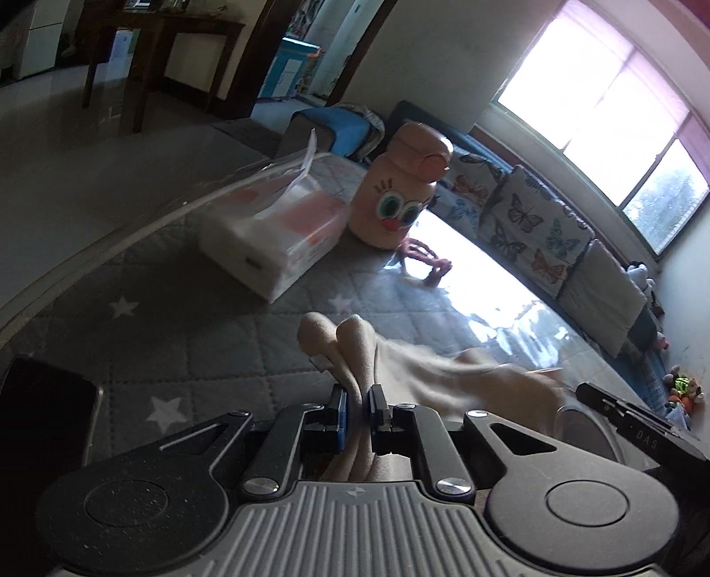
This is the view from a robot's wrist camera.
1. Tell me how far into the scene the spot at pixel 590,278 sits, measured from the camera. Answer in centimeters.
Close to 158 cm.
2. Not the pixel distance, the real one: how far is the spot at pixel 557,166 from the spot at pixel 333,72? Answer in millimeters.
Roughly 2797 mm in a straight line.
